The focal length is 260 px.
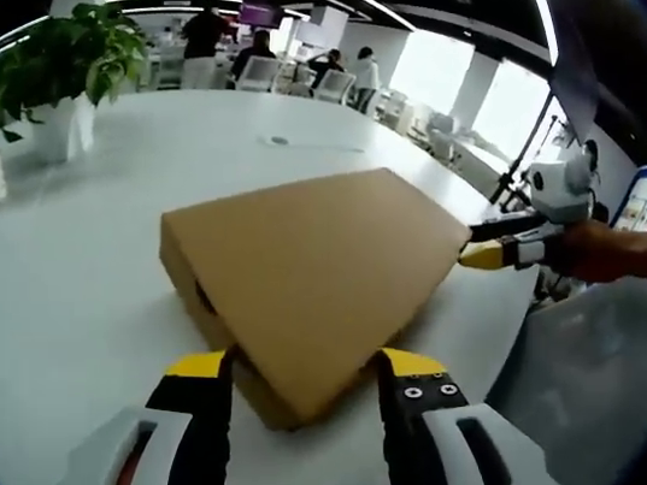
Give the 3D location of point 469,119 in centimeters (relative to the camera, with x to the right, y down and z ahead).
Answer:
(289.3, -238.2, 399.2)

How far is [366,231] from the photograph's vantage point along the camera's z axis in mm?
204

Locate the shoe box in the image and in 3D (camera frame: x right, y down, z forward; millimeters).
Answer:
(317, 281), at (-3, 23, 150)

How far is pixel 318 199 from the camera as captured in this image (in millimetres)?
214

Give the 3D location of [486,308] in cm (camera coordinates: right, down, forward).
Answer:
(25.7, 10.3, 33.3)

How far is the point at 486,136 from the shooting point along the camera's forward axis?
384.2cm

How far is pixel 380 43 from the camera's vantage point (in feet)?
15.19

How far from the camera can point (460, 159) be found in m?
2.24

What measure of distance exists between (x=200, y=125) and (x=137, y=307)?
0.48 m

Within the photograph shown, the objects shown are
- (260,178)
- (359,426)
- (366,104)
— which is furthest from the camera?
(366,104)

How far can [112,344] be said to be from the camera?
145 mm

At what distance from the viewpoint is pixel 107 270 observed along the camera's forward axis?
0.620ft

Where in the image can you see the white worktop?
(58, 267)

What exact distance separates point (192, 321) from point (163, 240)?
0.259 ft

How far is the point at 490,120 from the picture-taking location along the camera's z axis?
144.57 inches

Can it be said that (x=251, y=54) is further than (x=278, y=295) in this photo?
Yes

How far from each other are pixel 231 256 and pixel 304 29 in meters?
4.12

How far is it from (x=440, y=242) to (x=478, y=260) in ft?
0.15

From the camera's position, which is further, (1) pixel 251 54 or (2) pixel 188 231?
(1) pixel 251 54
